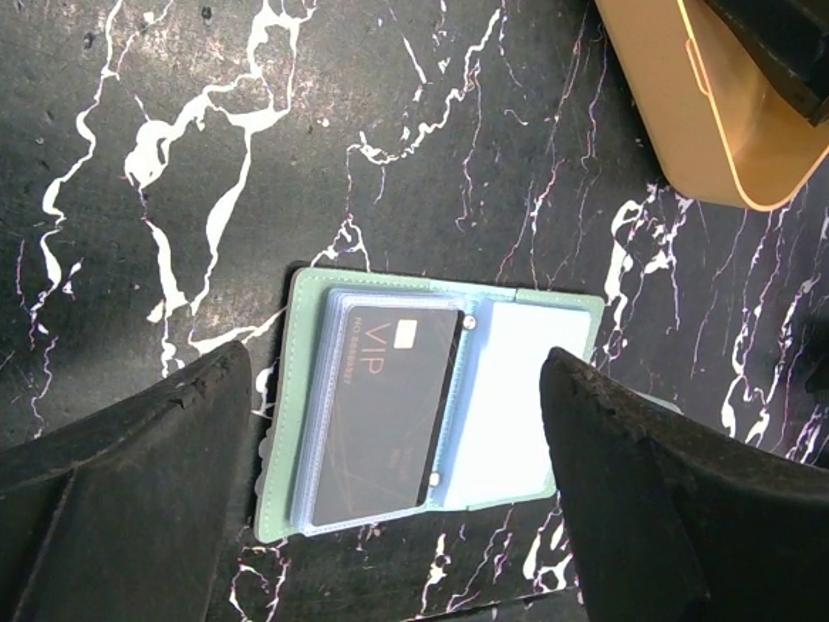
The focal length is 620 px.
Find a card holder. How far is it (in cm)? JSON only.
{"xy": [403, 437], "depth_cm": 24.2}
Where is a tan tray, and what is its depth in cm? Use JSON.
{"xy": [721, 155], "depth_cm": 25.6}
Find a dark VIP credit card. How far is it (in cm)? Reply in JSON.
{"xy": [398, 340], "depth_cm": 22.9}
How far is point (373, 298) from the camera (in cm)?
21.9
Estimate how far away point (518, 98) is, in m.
0.247
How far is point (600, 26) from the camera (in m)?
0.260
